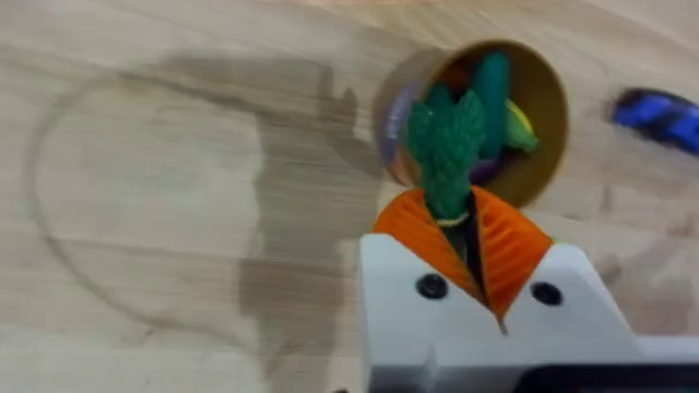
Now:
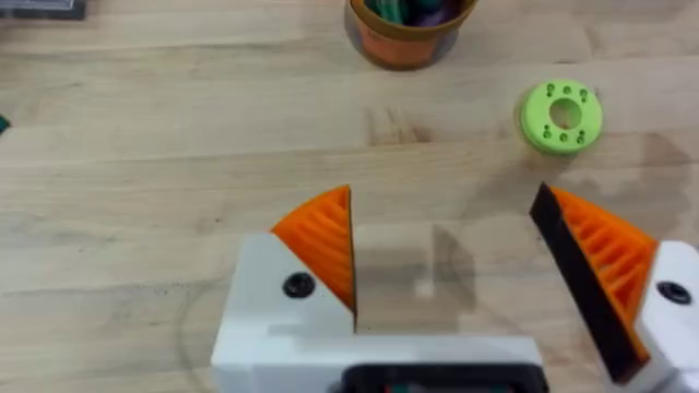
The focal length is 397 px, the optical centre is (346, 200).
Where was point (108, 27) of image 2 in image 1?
out of view
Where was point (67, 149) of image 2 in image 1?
out of view
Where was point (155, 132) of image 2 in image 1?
[50, 260]
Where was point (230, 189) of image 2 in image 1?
[155, 351]
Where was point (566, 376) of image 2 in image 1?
out of view
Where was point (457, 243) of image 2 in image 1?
out of view
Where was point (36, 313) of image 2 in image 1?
out of view
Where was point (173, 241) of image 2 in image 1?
out of view
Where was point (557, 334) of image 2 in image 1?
out of view
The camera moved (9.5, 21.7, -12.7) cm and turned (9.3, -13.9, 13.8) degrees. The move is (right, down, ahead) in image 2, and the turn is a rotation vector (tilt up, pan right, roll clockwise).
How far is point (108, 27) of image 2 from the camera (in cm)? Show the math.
Same point in image 1: out of view, so can't triangulate
Estimated depth ≈ 46.5 cm
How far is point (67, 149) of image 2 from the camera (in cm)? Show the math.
Same point in image 1: out of view, so can't triangulate
Estimated depth ≈ 45.2 cm
